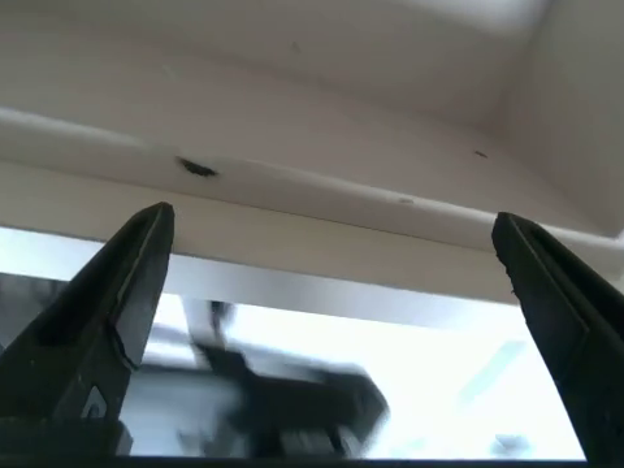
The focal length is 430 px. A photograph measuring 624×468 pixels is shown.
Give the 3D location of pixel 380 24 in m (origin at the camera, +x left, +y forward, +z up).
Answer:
(-0.039, 0.245, 0.121)

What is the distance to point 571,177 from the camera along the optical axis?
21.5 centimetres

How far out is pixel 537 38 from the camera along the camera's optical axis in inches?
9.77

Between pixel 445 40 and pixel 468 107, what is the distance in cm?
4.6

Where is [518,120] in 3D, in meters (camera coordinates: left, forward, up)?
(-0.124, 0.257, 0.068)

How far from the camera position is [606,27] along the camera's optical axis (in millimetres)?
205

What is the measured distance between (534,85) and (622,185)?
3.39 inches

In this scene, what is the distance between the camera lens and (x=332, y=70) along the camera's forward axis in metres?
0.257

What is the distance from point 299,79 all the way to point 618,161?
0.170 meters

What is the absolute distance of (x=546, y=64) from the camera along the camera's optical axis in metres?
0.240

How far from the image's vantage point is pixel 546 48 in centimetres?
24.1

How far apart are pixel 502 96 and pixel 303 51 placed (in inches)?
5.10

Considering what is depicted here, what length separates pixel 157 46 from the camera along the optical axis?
0.780 feet

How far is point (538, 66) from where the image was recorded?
24.6 centimetres

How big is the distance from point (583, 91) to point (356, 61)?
12.1cm

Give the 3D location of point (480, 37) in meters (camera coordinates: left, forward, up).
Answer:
(-0.100, 0.253, 0.117)

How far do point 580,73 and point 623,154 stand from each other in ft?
0.175

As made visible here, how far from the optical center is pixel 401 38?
0.250m
